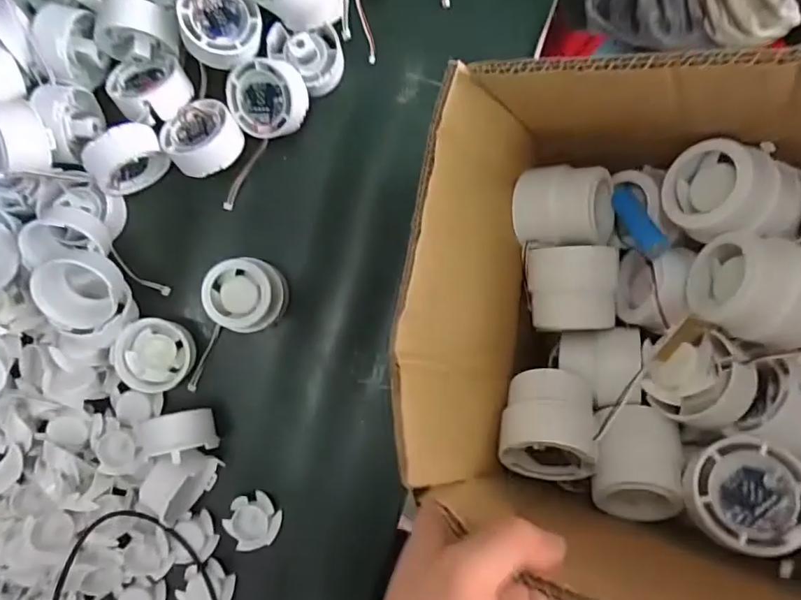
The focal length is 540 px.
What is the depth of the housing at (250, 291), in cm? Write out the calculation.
Opposite edges: (200, 295), (288, 295)
True size ≈ 6.6 cm
Size in pixels = 288 − 200 = 88 px
Depth = focal length × true size / size in pixels = 540 × 6.6 / 88 = 40.5 cm
